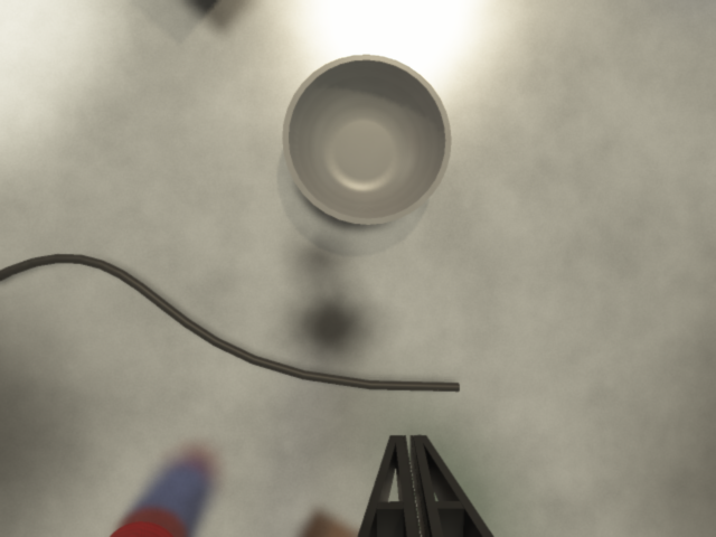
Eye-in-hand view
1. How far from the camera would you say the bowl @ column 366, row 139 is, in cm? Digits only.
26.2
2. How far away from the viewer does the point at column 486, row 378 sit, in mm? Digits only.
275
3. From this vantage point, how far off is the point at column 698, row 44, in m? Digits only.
0.280
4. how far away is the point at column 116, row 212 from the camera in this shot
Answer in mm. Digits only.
257
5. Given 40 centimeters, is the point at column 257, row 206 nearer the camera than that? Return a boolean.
true
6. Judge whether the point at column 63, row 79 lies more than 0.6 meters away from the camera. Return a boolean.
false
